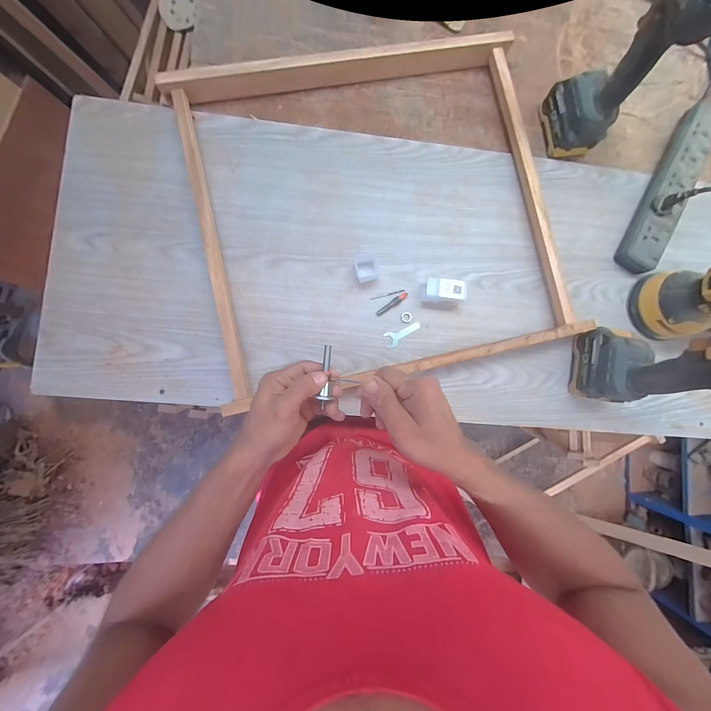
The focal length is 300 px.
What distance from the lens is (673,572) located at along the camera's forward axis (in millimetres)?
1173

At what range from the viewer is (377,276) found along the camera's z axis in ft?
1.65

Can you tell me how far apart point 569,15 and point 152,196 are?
85.1cm

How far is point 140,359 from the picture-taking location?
47.1cm

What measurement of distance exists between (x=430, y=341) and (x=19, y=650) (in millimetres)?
2075

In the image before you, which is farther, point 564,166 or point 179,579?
point 564,166

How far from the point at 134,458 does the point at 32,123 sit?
1194 mm

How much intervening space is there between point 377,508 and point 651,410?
547 mm

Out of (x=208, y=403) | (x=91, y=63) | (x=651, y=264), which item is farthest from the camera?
(x=91, y=63)

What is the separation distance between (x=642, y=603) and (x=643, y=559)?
1.29 m

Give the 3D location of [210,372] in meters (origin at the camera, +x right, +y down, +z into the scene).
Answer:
(-0.228, 0.026, 0.471)

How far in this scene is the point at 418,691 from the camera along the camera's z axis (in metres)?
0.15

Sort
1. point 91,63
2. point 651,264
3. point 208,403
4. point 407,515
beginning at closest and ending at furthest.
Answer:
point 407,515
point 208,403
point 651,264
point 91,63

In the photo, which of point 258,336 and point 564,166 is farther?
point 564,166

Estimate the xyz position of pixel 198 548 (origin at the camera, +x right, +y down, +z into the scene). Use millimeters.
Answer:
(-165, 203, 316)

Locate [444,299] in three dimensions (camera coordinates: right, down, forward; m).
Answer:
(0.143, -0.091, 0.484)

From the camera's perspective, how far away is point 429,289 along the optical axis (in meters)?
0.48

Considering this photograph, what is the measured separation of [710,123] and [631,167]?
0.494ft

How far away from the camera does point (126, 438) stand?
123.3cm

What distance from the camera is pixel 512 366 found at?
50.9 cm

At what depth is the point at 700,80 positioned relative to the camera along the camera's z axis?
59.6 centimetres

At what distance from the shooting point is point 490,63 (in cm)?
53.9

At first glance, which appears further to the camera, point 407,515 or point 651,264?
point 651,264
